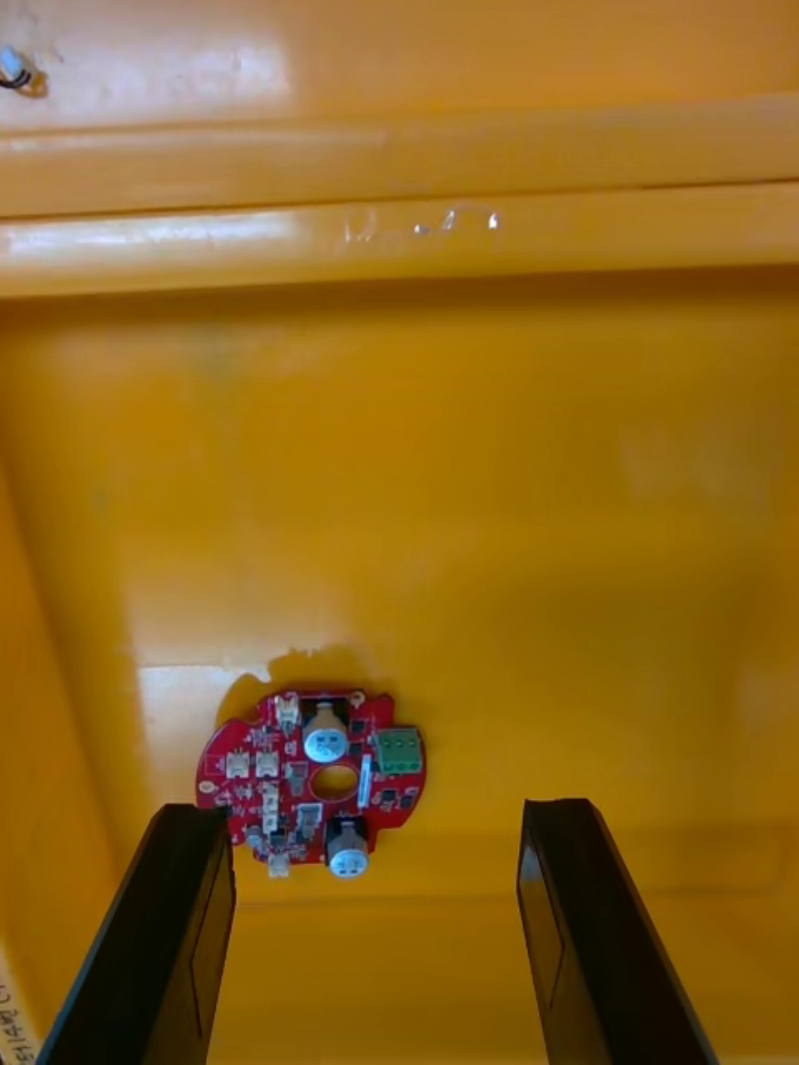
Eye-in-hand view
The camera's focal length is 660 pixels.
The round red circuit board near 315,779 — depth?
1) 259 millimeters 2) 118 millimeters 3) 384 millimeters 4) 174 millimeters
1
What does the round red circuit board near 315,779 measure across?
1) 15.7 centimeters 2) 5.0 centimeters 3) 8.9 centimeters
3
